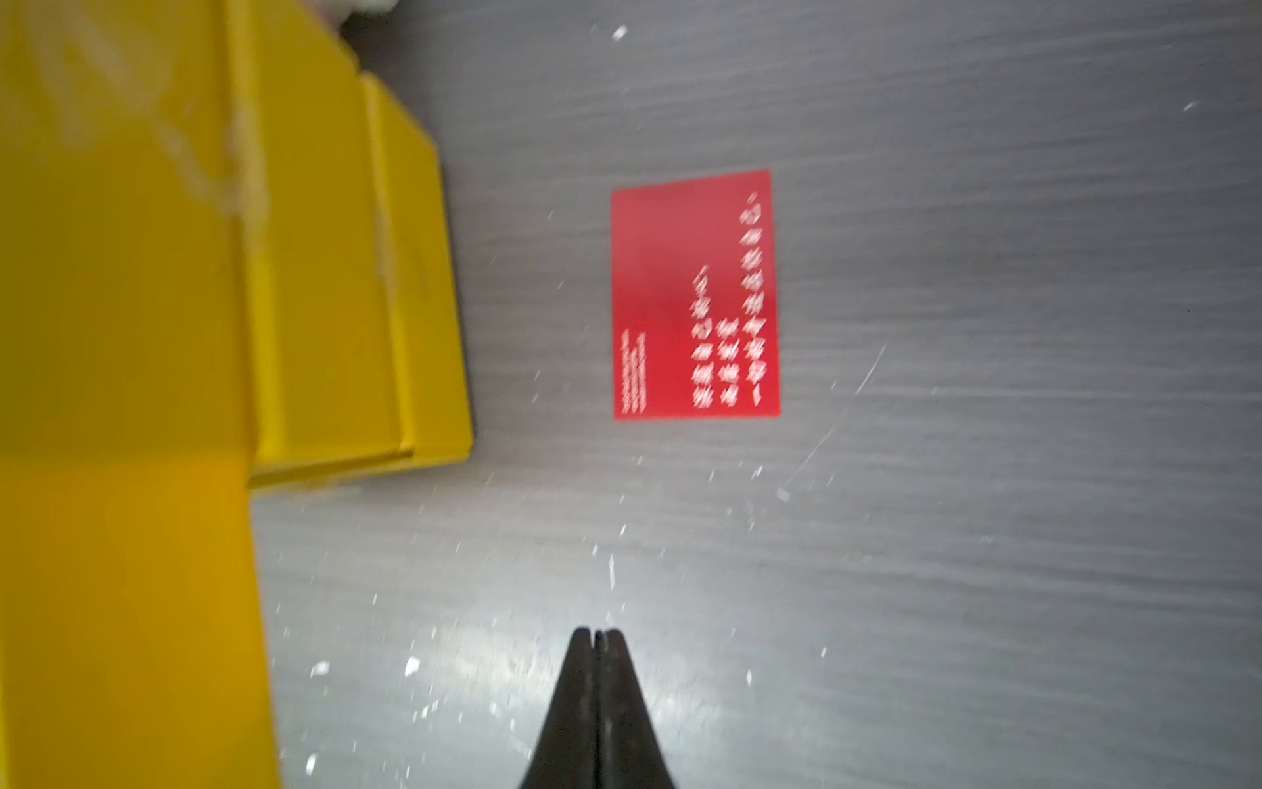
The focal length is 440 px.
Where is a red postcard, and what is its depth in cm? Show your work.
Pixel: (694, 231)
Edge pixels: (688, 181), (697, 418)
Span in the image = √((697 - 688)² + (418 - 181)²) = 237 px
Real span ≈ 13.9 cm
Distance from the camera = focal length · real span / span in the image = 440 · 13.9 / 237 = 25.8 cm
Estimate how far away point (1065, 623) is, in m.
0.215
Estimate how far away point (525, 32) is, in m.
0.316
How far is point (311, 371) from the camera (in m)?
0.174
